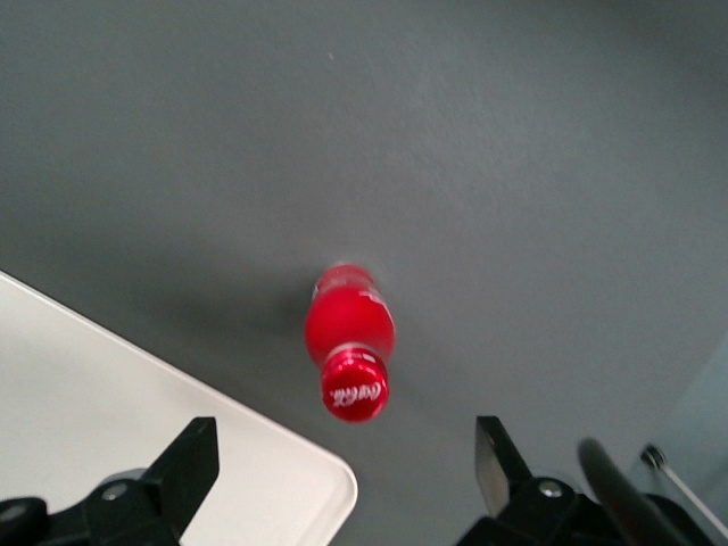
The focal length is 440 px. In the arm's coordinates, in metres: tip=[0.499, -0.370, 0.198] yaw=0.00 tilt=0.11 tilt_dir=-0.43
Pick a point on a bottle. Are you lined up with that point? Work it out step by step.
Bottle: at (350, 340)
Spot straight below the gripper: (340, 403)
Gap right in the picture ≈ 0.006 m
Gap up in the picture ≈ 0.016 m
Picture right, in the arm's axes = (cos(yaw), sin(yaw)) = (cos(0.00), sin(0.00)) = (1.000, 0.000)
Picture up, in the arm's axes = (-sin(yaw), cos(yaw)) = (0.000, 1.000)
Move = gap right × picture right + gap up × picture up = 0.006 × (1.000, 0.000) + 0.016 × (0.000, 1.000) = (0.006, 0.016) m
Goal = tip + move = (0.499, -0.370) + (0.006, 0.016) = (0.505, -0.354) m
Distance to move = √(0.006² + 0.016²) = 0.017 m
Lined up (within 0.02 m)? 0.017 < 0.02, so yes
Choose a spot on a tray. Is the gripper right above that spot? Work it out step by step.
Tray: at (253, 473)
Spot straight below the gripper: (340, 403)
Gap right in the picture ≈ -0.070 m
Gap up in the picture ≈ -0.144 m
Picture right, in the arm's axes = (cos(yaw), sin(yaw)) = (cos(0.00), sin(0.00)) = (1.000, 0.000)
Picture up, in the arm's axes = (-sin(yaw), cos(yaw)) = (0.000, 1.000)
Move = gap right × picture right + gap up × picture up = -0.070 × (1.000, 0.000) + (-0.144) × (0.000, 1.000) = (-0.070, -0.144) m
Goal = tip + move = (0.499, -0.370) + (-0.070, -0.144) = (0.429, -0.514) m
Distance to move = √((-0.070)² + (-0.144)²) = 0.160 m
Lined up (within 0.02 m)? 0.160 ≥ 0.02, so no
